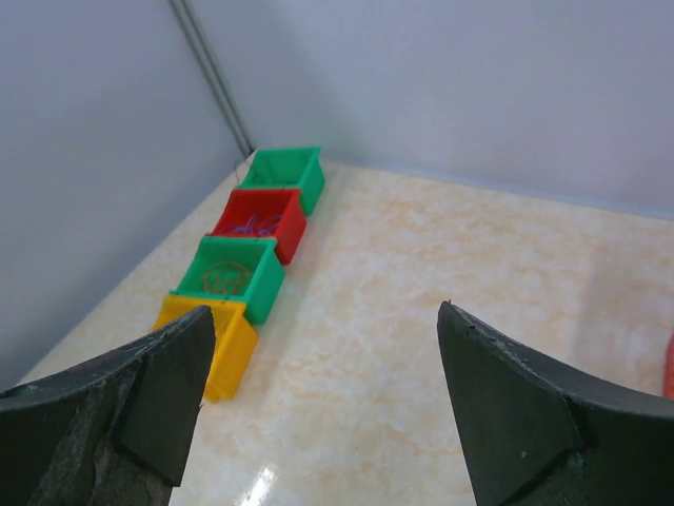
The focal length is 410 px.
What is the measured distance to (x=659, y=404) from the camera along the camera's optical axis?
0.07 meters

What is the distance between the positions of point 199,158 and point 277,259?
16.41 inches

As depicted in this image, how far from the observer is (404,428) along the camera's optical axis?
1.597ft

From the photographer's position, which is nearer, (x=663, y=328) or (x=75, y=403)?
(x=75, y=403)

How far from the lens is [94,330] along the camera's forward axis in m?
0.72

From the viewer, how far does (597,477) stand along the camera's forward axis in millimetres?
63

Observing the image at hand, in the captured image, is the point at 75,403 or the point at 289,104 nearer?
the point at 75,403

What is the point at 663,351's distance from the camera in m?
0.47

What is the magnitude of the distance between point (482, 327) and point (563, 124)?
588mm

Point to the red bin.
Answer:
(282, 218)

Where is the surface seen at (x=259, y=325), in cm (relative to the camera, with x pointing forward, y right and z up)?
(64.1, -12.0, -10.7)

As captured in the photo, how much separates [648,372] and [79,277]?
2.966 feet

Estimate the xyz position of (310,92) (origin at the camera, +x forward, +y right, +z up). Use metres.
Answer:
(0.802, -0.052, 0.320)

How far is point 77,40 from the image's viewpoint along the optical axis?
67.5 cm

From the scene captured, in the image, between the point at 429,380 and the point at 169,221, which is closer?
the point at 429,380

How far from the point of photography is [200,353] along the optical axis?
0.13m

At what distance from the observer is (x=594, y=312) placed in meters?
0.52

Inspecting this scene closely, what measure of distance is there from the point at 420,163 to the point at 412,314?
0.33m
